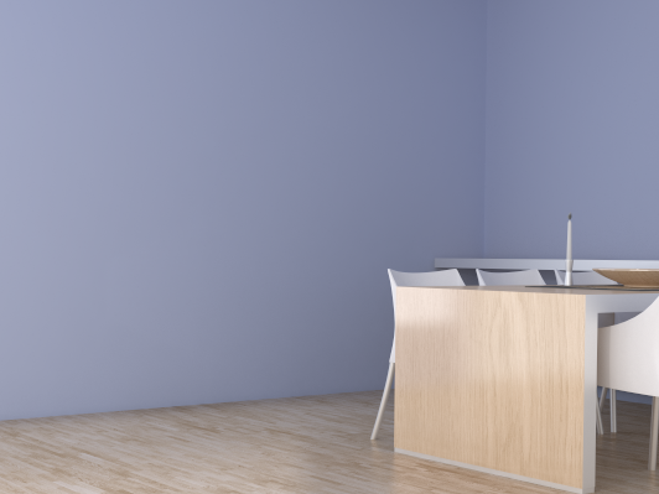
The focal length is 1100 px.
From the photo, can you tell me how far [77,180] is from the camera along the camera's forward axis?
5.69 m

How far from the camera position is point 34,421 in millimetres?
5404

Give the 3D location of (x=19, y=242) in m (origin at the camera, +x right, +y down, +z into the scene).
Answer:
(-1.57, -0.03, 5.48)

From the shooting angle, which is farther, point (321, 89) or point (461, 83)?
point (461, 83)

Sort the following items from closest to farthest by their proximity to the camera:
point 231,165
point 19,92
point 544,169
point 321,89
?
point 19,92
point 231,165
point 321,89
point 544,169

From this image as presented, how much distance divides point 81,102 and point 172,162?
629 mm

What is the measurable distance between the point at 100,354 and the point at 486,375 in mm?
2304

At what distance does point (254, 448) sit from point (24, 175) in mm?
1894

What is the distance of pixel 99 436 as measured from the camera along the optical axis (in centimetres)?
500

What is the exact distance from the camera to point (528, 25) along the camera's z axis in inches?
288

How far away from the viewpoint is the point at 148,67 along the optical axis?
19.5 ft

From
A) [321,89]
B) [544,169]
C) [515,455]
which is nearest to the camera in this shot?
[515,455]

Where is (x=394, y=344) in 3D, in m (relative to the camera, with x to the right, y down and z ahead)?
(0.29, 0.45, 5.02)

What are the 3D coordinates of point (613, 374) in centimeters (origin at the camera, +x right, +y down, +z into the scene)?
(104, 47, 410)

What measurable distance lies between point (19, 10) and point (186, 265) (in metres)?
1.63

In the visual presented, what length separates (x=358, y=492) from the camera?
3940 millimetres

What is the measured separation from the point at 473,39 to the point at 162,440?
3.84 meters

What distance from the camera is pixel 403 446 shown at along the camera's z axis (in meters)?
4.74

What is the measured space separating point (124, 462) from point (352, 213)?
286cm

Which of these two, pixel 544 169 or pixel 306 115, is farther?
pixel 544 169

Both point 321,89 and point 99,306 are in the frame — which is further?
point 321,89

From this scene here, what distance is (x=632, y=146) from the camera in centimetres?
667

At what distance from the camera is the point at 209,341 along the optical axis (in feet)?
20.3
